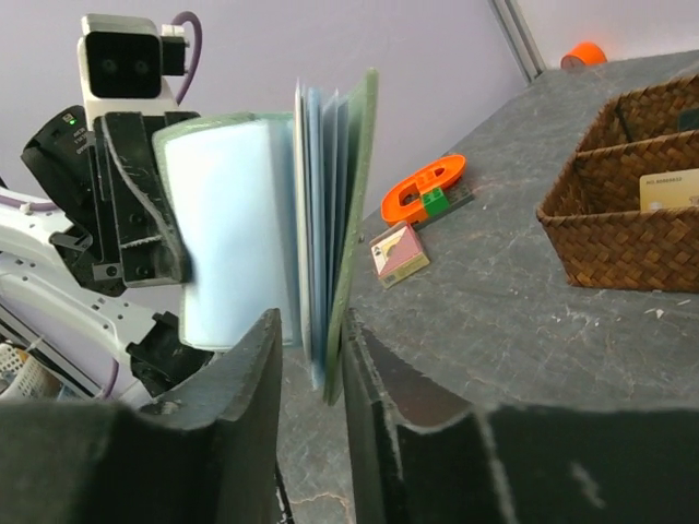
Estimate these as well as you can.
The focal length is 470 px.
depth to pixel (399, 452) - 1.8 in
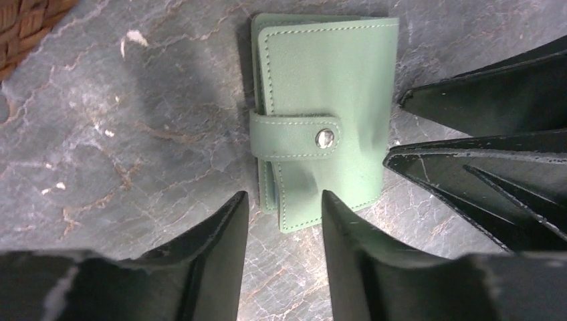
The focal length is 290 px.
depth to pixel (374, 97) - 5.9 in
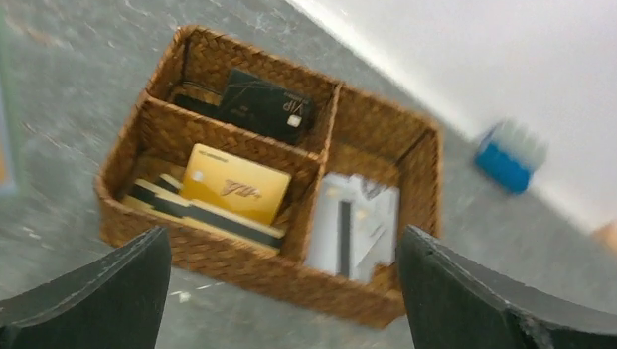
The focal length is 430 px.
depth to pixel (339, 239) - 15.6 in
